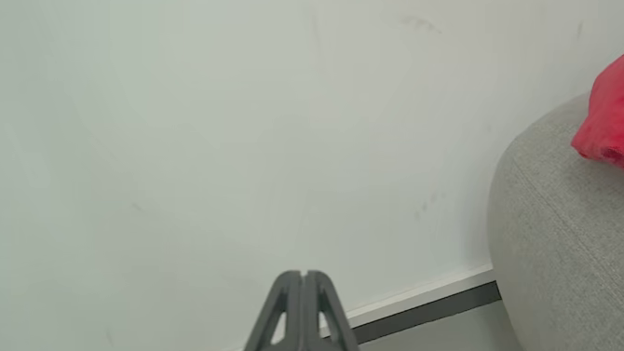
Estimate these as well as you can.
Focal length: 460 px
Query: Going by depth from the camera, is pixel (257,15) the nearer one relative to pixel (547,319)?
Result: No
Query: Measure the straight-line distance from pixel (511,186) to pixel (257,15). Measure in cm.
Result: 33 cm
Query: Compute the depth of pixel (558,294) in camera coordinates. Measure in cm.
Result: 31 cm
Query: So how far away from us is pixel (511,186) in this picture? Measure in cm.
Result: 41 cm
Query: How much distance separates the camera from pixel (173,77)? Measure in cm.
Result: 56 cm
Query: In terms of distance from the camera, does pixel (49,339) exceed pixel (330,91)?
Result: Yes
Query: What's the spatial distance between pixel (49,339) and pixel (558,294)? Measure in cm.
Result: 80 cm
